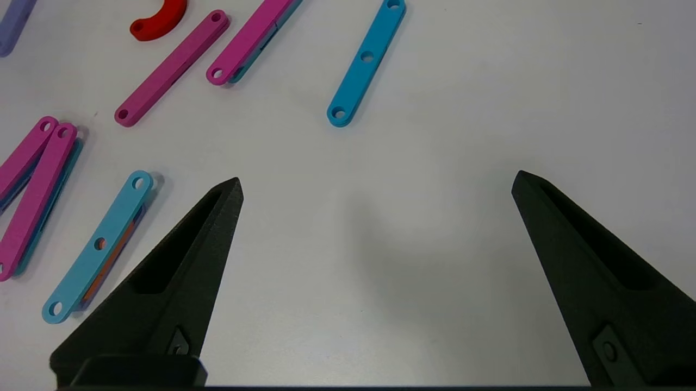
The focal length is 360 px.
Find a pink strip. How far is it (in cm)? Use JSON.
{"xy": [206, 33], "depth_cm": 29.5}
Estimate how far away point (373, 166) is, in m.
0.245
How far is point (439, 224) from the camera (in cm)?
22.6
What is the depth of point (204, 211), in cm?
10.3
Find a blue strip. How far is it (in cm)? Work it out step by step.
Position in the image: (71, 289)
Edges: (49, 323), (148, 174)
Size in the image = √((148 − 49)² + (323 − 174)²) = 179 px
Actual size ≈ 11.7 cm
Depth = focal length × actual size / size in the image = 360 × 11.7 / 179 = 23.5 cm
